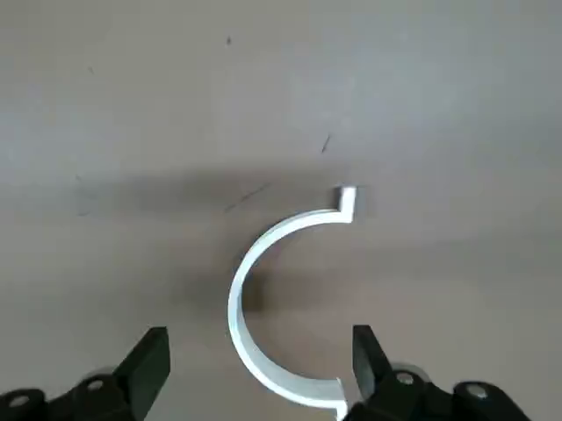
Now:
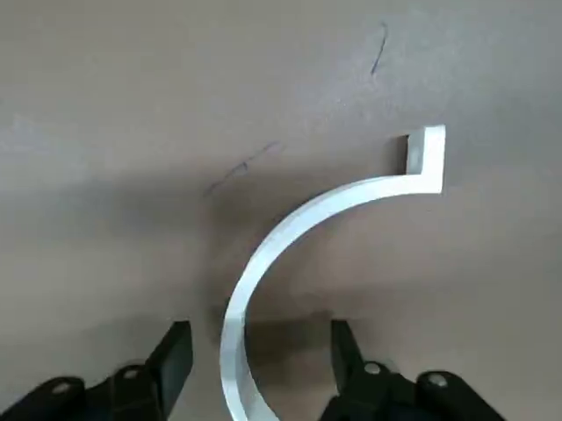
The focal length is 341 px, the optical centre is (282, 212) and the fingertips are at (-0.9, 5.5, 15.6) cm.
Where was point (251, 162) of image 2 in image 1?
[251, 195]
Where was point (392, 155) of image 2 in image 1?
[331, 198]
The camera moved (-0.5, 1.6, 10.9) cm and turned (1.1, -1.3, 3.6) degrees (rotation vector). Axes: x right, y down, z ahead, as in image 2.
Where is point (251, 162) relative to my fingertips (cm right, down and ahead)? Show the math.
Same point in image 1: (251, 195)
Lens distortion: small
With the camera's turn undone = (251, 195) rotated by (-1.1, 1.3, -3.6) degrees = (258, 203)
Disparity in y = 203 − 162 = 41 px
Pixels from centre = 203 − 212 = -9 px
Depth = (focal length × move down − pixels from centre × move ahead) / disparity = (341 × 1.6 − (-9) × 10.9) / 41 = (545.6 − (-98.1)) / 41 = 643.7 / 41 = 15.7 cm
Right of the camera = (x − centre x) × depth / focal length = (251 − 282) × 15.7 / 341 = -1.4 cm
Down from the camera = (y − centre y) × depth / focal length = (162 − 212) × 15.7 / 341 = -2.3 cm
From the fingertips = (right, down, depth) − fingertips = (-1.4, -2.3, 15.7) − (-0.9, 5.5, 15.6) = (-0.5, -7.8, 0.1) cm
Would closing now pinch that exact spot? no
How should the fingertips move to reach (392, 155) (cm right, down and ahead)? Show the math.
Same point in image 1: (331, 198)
Lens distortion: small
With the camera's turn undone = (331, 198) rotated by (-1.1, 1.3, -3.6) degrees = (338, 201)
Disparity in x = 338 − 392 = -54 px
Pixels from centre = 338 − 282 = 56 px
Depth = (focal length × move right − pixels from centre × move ahead) / disparity = (341 × (-0.5) − 56 × 10.9) / (-54) = (-170.5 − 610.4) / (-54) = -780.9 / (-54) = 14.5 cm
Right of the camera = (x − centre x) × depth / focal length = (392 − 282) × 14.5 / 341 = 4.7 cm
Down from the camera = (y − centre y) × depth / focal length = (155 − 212) × 14.5 / 341 = -2.4 cm
From the fingertips = (right, down, depth) − fingertips = (4.7, -2.4, 14.5) − (-0.9, 5.5, 15.6) = (5.6, -7.9, -1.1) cm
Would closing now pinch that exact spot? no
